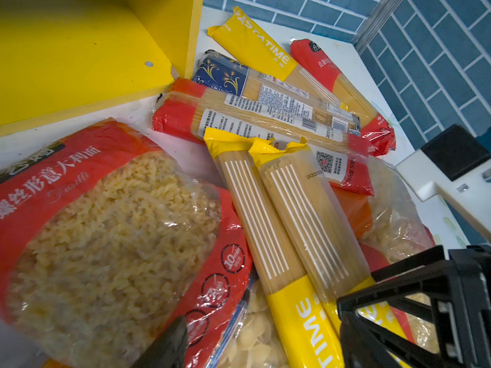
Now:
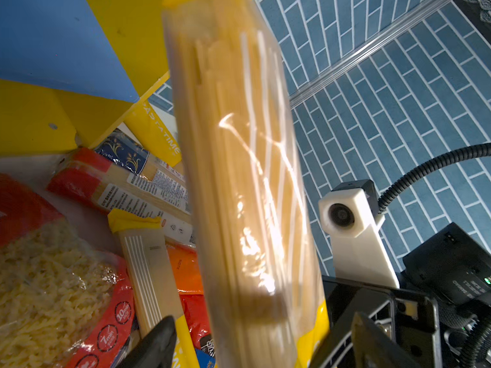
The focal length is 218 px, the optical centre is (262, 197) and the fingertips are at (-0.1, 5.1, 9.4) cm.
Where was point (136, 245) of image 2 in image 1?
[240, 172]
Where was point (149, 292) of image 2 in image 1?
[265, 230]
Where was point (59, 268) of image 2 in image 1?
[157, 205]
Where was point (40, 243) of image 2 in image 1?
[137, 178]
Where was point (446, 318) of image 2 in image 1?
out of view
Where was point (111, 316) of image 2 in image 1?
[217, 262]
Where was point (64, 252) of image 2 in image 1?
[160, 187]
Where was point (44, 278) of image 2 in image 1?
[142, 217]
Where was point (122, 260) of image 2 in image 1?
[225, 193]
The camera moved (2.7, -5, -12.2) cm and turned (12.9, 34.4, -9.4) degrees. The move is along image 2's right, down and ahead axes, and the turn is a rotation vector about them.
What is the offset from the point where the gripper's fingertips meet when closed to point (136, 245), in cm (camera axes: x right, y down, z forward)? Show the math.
Match in image 1: (240, 172)
Lens distortion: small
Corrected for the turn = (240, 172) rotated by (-12.9, -34.4, 9.4) degrees = (80, 205)
Parallax in x = 80 - 136 = -56 px
Pixels from centre = 80 - 262 = -182 px
Depth = (focal length * move right - pixels from centre * move ahead) / parallax = (218 * 2.7 - (-182) * (-12.2)) / (-56) = (588.6 - 2220.4) / (-56) = -1631.8 / (-56) = 29.1 cm
Right of the camera ≈ -16.8 cm
Down from the camera ≈ 5.9 cm
From the fingertips = (right, down, depth) - fingertips = (-16.8, 5.9, 29.1) - (-0.1, 5.1, 9.4) = (-16.7, 0.8, 19.7) cm
Between the fingers? no
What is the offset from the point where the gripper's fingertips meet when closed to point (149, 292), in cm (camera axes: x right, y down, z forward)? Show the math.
Match in image 1: (265, 230)
Lens distortion: small
Corrected for the turn = (265, 230) rotated by (-12.9, -34.4, 9.4) degrees = (99, 285)
Parallax in x = 99 - 149 = -50 px
Pixels from centre = 99 - 262 = -163 px
Depth = (focal length * move right - pixels from centre * move ahead) / parallax = (218 * 2.7 - (-163) * (-12.2)) / (-50) = (588.6 - 1988.6) / (-50) = -1400 / (-50) = 28.0 cm
Right of the camera ≈ -14.4 cm
Down from the camera ≈ 11.4 cm
From the fingertips = (right, down, depth) - fingertips = (-14.4, 11.4, 28.0) - (-0.1, 5.1, 9.4) = (-14.3, 6.3, 18.6) cm
Between the fingers? no
